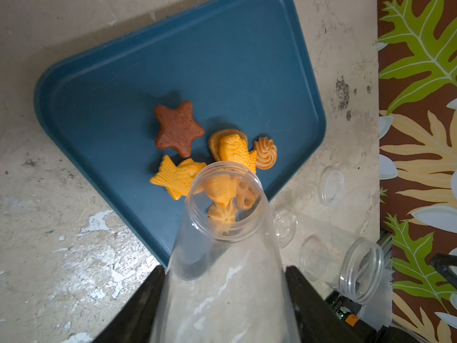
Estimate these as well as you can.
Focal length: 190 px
If you want to line up with the swirl, is it a left or a right move?
Confirmed: right.

how far to the blue tray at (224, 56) from the fingertips
Answer in centimetres.
The blue tray is 21 centimetres away.

Advance the TCP 40 centimetres along its approach direction: would it remain short of the swirl?
Nope

